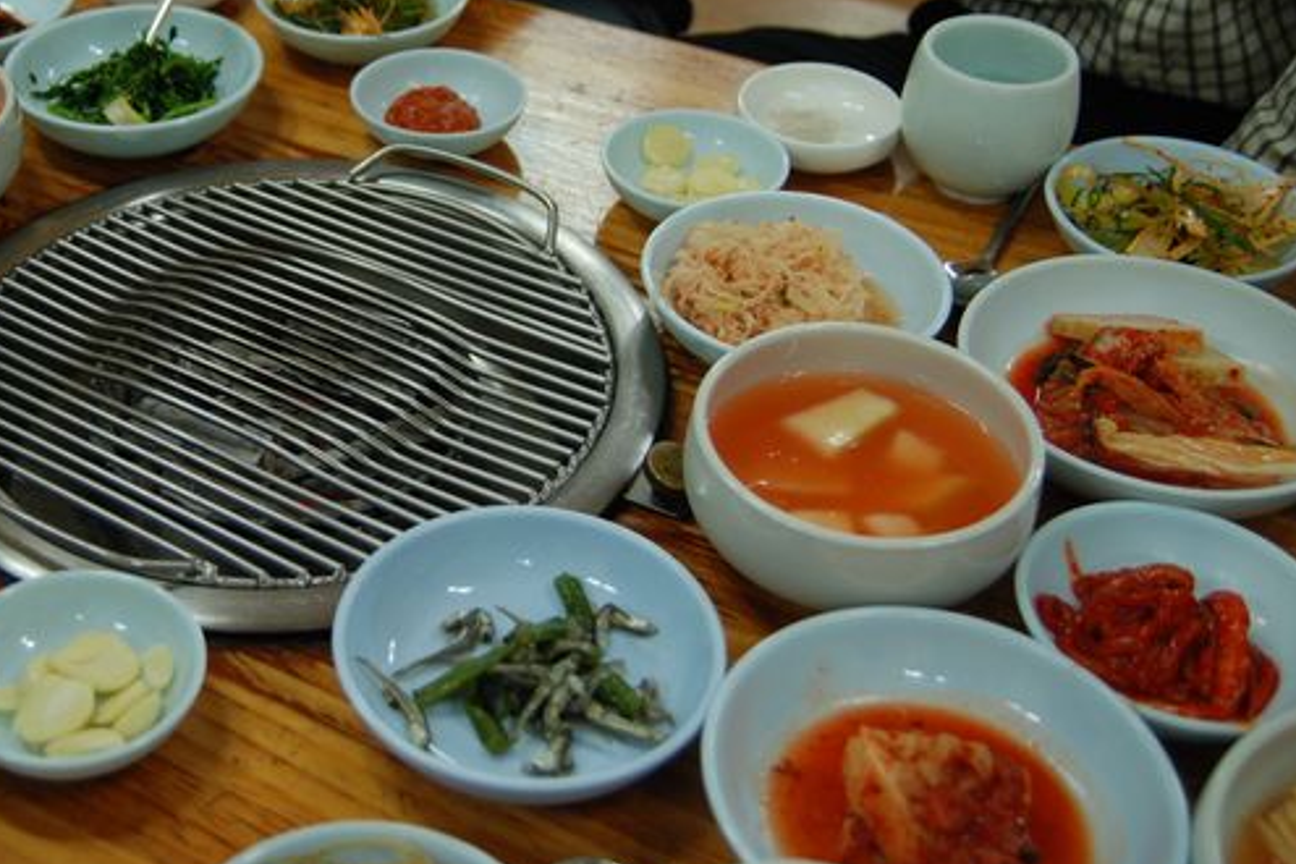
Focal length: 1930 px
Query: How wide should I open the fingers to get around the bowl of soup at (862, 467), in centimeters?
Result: 13.1
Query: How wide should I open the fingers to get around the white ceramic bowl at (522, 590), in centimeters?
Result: 14.0
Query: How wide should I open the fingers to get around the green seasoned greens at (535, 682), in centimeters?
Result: 9.4
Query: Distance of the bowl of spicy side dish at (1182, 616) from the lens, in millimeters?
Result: 667
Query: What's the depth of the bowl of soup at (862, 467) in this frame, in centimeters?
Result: 71.7
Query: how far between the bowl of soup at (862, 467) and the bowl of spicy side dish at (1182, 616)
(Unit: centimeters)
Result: 12.0
